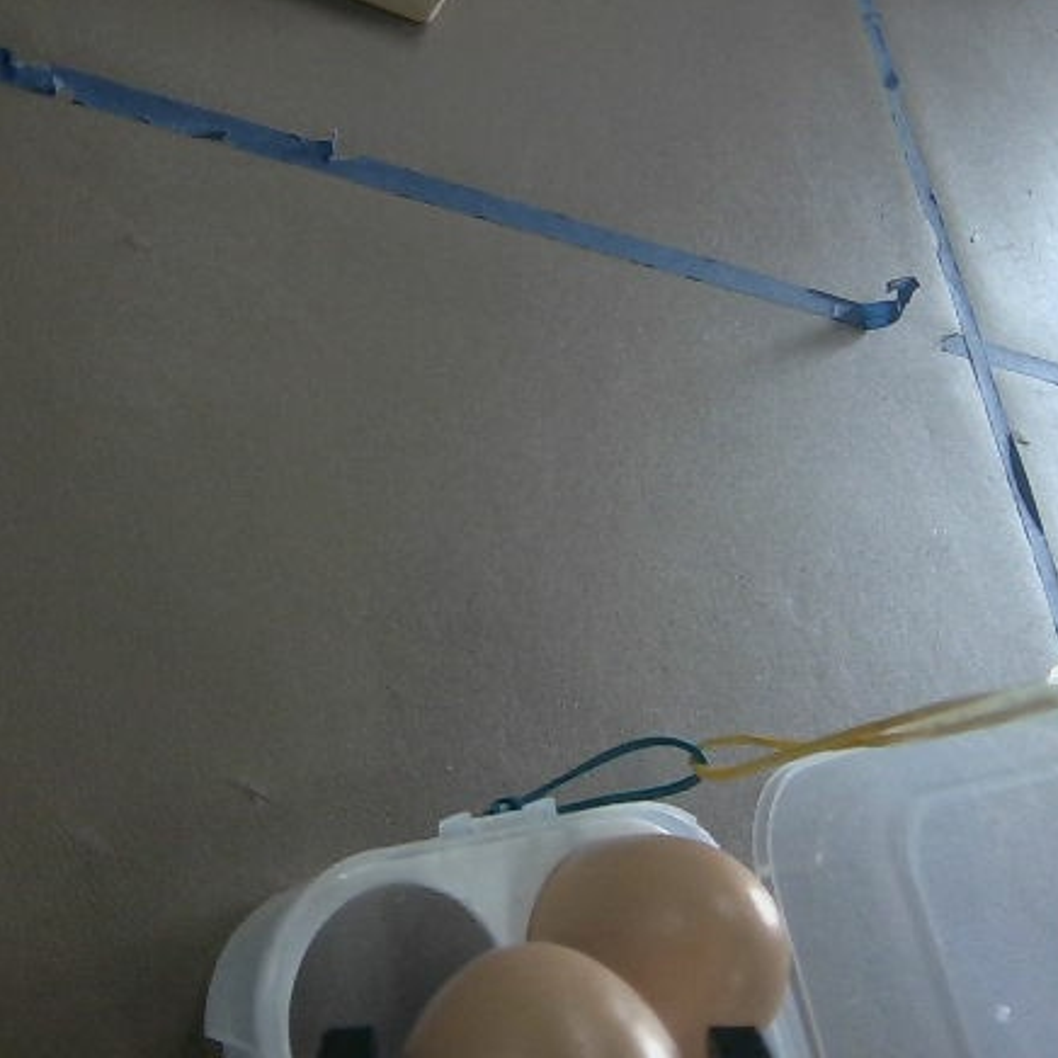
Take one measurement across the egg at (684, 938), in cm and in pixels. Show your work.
True span ~ 4.3 cm
Endpoints: (573, 852), (774, 1008)
Span in the image = sqrt((774 - 573)**2 + (1008 - 852)**2) = 254 px
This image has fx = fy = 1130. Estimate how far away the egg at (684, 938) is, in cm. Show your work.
Depth = focal length * true span / span in the image = 1130 * 4.3 / 254 = 19.1 cm
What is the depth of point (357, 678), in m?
0.24
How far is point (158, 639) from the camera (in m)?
0.22
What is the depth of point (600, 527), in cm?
29.6
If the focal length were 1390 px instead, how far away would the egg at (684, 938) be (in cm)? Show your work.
Depth = focal length * true span / span in the image = 1390 * 4.3 / 254 = 23.5 cm
